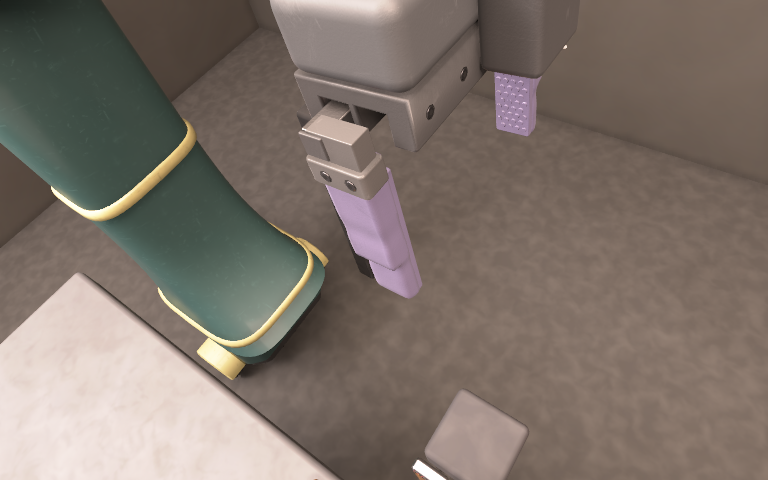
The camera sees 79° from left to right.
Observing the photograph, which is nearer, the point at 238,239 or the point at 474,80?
the point at 474,80

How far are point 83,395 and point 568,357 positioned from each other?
1.146 m

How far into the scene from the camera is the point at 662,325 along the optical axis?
1313mm

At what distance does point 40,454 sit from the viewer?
0.640 m

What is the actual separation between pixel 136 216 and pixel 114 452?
480 millimetres

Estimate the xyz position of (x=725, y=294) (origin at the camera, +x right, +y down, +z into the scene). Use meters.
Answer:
(0.976, 0.156, 1.334)

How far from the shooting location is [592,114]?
5.519 ft

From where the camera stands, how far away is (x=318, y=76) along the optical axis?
150 mm

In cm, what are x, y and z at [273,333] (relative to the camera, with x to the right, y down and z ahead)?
(-28.4, 24.0, 119.7)

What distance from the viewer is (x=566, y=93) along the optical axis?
66.08 inches

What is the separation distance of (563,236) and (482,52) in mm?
1470

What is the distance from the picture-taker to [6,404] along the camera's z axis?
0.689 meters

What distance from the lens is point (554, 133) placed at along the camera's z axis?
175.8 cm

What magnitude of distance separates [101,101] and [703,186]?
1.704 m

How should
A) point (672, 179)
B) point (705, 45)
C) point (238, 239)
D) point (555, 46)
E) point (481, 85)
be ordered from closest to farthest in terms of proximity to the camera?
1. point (555, 46)
2. point (238, 239)
3. point (705, 45)
4. point (672, 179)
5. point (481, 85)

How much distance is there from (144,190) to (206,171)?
15.3 cm

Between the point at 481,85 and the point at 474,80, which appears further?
the point at 481,85

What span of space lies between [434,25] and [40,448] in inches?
31.16

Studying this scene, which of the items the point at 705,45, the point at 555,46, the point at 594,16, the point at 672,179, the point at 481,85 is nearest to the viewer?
the point at 555,46

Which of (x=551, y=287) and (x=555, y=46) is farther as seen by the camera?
(x=551, y=287)

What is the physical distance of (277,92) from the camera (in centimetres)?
214.8

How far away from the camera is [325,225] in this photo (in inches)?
66.45

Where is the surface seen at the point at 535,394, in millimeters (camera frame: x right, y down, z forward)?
(411, 419, 1266)
